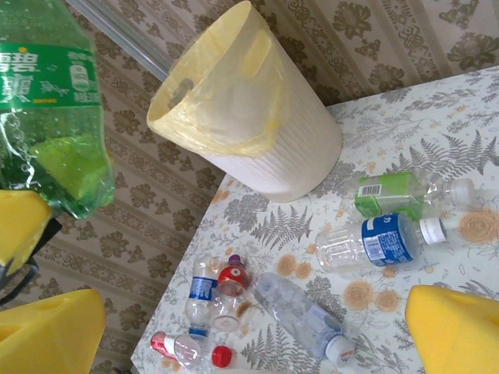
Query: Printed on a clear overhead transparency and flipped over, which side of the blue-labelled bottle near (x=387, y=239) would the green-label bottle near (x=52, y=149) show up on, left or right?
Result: right
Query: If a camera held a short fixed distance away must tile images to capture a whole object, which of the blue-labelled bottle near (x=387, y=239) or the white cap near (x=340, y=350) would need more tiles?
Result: the blue-labelled bottle
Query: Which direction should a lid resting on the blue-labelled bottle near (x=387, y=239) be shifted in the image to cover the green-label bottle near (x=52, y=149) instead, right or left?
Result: left
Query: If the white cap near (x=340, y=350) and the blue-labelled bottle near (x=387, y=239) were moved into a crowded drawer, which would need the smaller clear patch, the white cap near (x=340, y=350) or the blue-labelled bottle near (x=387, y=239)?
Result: the white cap
